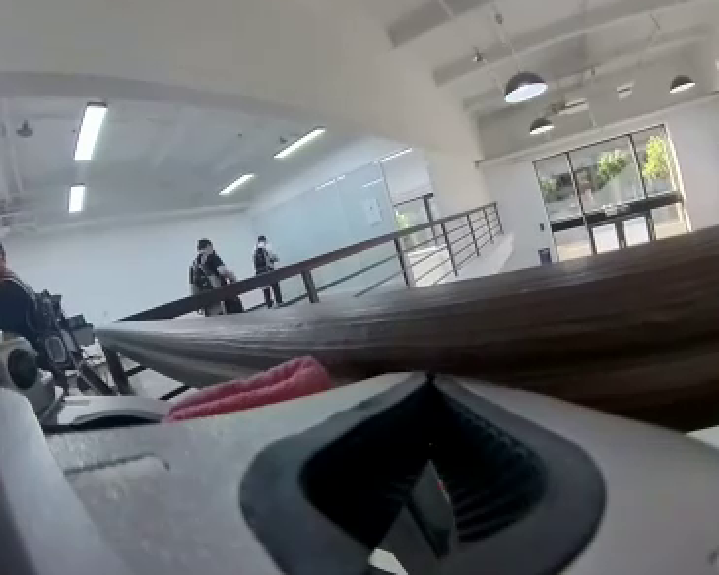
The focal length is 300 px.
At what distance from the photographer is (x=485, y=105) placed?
509.2 centimetres

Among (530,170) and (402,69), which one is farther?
(530,170)

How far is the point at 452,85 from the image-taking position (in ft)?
14.907

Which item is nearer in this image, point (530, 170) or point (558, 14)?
point (558, 14)

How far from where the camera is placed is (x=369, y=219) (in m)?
5.414

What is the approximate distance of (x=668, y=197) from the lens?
4.036 m

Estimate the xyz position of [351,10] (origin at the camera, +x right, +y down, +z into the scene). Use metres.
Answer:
(-0.259, -3.029, 2.491)

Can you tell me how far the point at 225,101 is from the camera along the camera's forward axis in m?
1.655

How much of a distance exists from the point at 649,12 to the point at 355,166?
5641mm

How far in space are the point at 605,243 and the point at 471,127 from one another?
4259mm

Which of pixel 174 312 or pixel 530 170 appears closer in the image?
pixel 174 312

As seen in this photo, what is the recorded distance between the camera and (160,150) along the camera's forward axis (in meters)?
4.774

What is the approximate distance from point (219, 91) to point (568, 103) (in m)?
5.948

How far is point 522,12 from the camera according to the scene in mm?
2536

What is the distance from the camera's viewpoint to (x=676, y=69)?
8.412ft

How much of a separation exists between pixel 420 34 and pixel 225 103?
2.856 m

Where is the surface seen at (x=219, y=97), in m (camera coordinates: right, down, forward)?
(-0.924, -1.116, 1.591)
